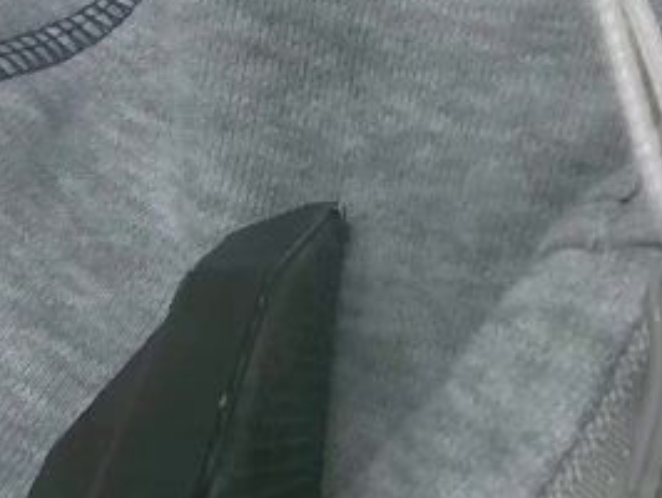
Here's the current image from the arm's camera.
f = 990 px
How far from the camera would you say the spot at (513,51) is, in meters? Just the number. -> 0.098
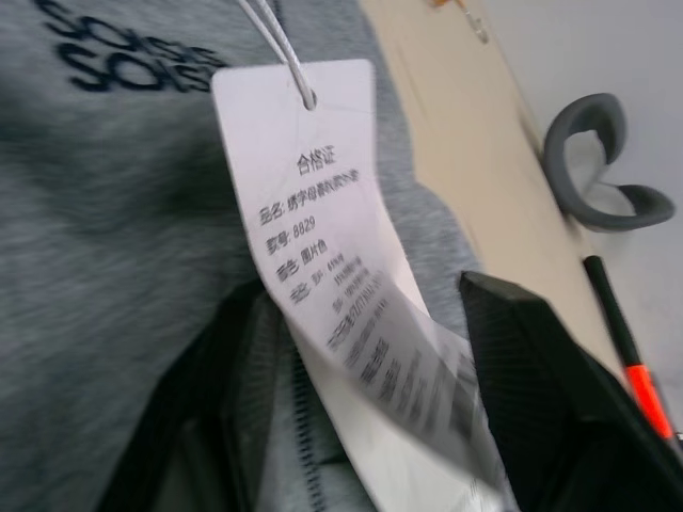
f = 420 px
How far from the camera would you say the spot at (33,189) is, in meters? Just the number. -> 0.075
